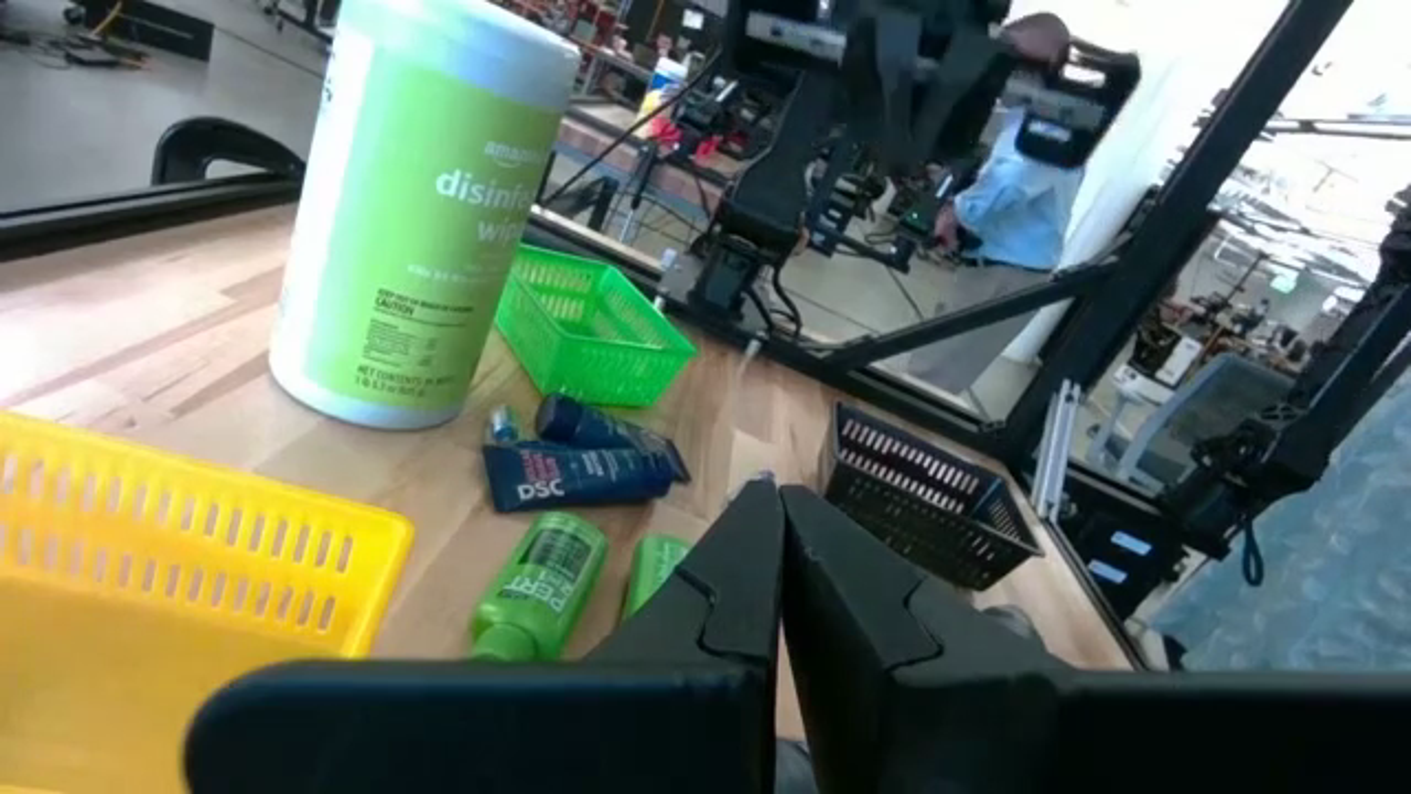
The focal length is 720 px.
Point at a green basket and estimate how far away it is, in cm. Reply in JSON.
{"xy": [600, 349], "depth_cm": 48.4}
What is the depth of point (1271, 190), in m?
3.763
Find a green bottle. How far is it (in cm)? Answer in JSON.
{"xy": [541, 587], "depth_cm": 30.1}
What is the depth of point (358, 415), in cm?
37.7
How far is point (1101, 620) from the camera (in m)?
0.555
